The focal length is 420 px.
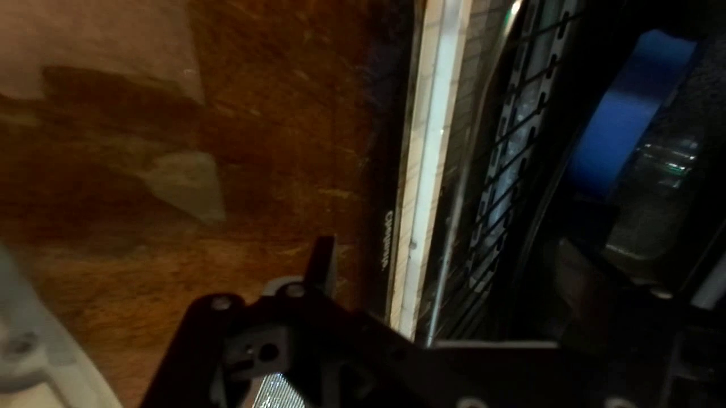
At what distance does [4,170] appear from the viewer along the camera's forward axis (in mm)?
100

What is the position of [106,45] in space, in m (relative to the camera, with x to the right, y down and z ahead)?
(-0.066, -0.041, 0.106)

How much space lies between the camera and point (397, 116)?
0.229m

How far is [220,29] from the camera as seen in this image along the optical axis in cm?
12.9

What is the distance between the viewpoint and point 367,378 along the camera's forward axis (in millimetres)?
82

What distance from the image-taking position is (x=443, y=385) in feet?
0.239

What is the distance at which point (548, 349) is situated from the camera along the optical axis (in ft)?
0.312

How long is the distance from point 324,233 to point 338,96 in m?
0.071

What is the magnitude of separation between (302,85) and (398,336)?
0.111 m

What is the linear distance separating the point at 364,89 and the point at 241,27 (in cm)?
7.4

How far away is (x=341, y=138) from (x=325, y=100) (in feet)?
0.076

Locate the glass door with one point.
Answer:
(380, 226)

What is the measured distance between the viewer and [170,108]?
12.5cm

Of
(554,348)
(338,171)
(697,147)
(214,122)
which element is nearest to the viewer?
(554,348)

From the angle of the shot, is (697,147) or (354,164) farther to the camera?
(697,147)

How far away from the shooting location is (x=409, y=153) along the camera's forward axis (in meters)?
0.219

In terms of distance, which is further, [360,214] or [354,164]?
[360,214]

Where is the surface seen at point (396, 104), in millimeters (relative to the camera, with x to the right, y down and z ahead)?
(16, -54, 223)
